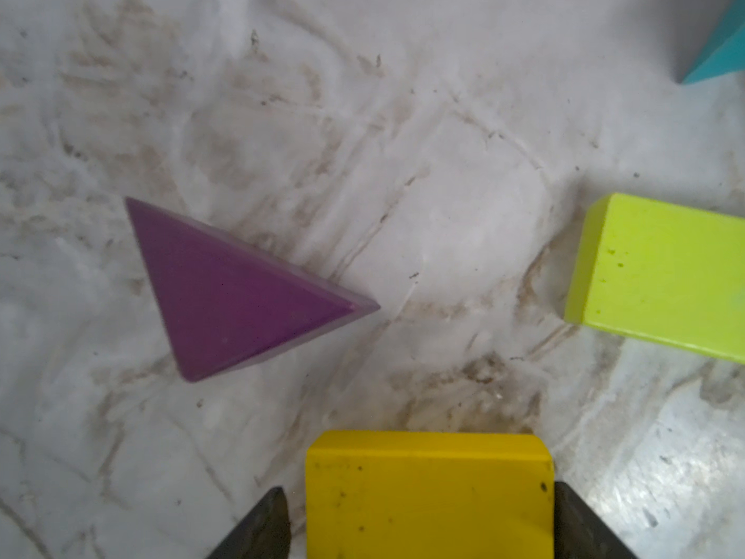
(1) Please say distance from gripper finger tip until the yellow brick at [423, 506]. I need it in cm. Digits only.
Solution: 1.4
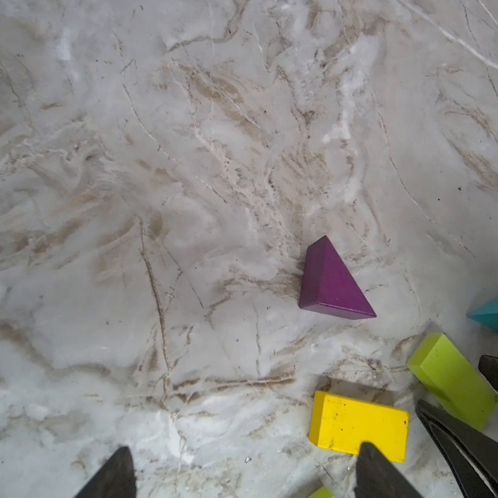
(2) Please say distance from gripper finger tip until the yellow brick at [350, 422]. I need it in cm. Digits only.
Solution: 12.4
